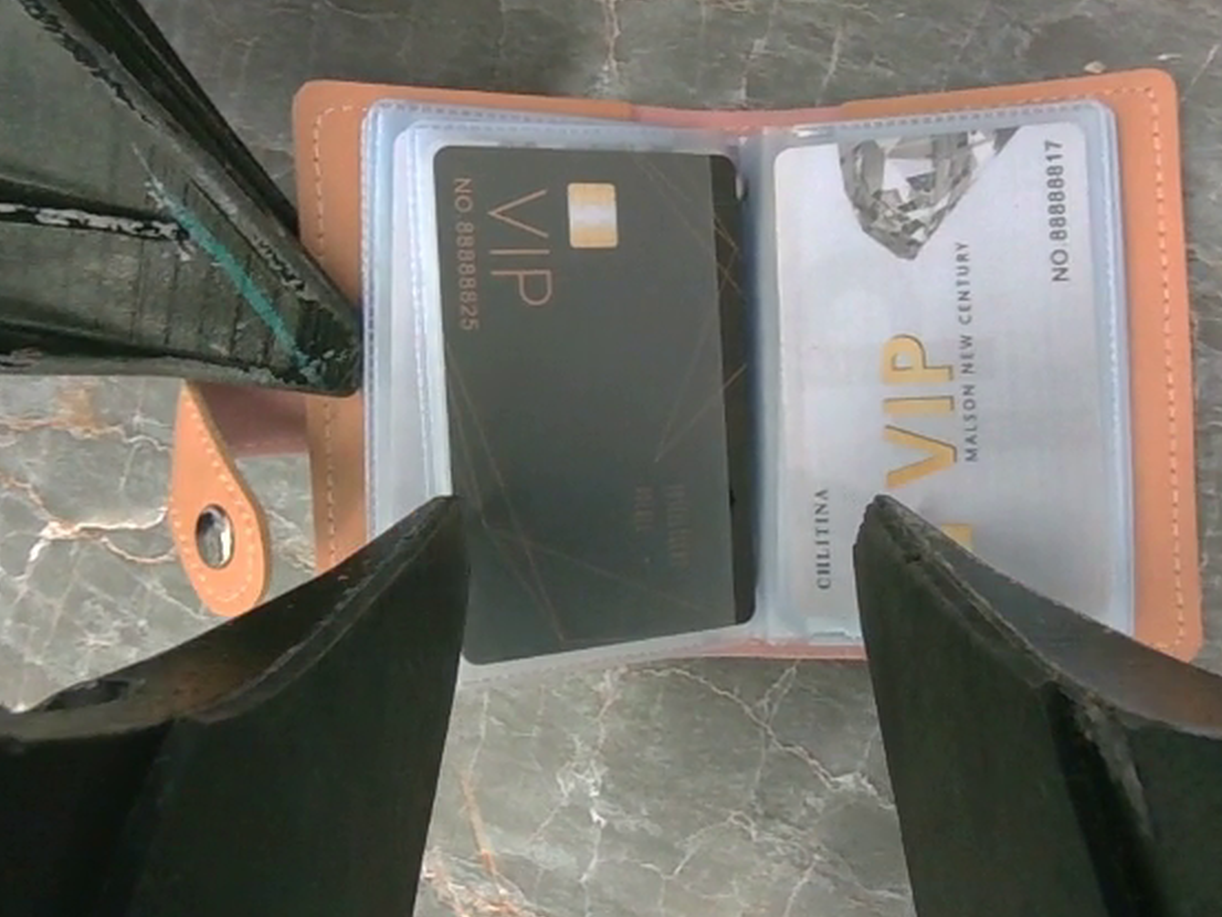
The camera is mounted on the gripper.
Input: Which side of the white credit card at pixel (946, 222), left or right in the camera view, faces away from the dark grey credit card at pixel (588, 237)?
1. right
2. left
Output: 1
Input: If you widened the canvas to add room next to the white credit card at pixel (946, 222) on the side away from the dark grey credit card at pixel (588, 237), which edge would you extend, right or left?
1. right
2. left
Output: 1
